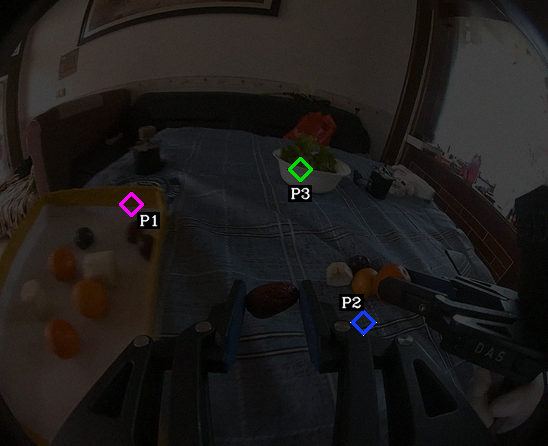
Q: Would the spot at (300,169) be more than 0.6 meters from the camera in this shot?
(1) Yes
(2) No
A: (2) No
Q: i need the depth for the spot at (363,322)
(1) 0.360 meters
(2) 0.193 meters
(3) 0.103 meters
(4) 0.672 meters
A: (2) 0.193 meters
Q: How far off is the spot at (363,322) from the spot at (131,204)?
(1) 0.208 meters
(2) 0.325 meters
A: (2) 0.325 meters
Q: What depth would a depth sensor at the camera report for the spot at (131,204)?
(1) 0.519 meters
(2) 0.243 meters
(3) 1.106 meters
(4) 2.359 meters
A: (2) 0.243 meters
